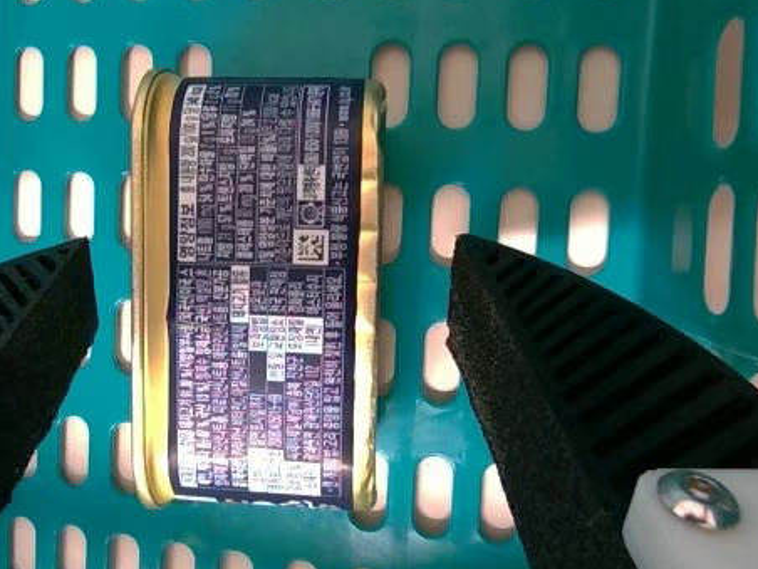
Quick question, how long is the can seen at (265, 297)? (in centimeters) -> It's about 8.8 centimeters long.
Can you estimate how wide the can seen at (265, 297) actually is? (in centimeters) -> Looks like 5.0 centimeters.
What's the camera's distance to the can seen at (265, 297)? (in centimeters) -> That's 13.1 centimeters.
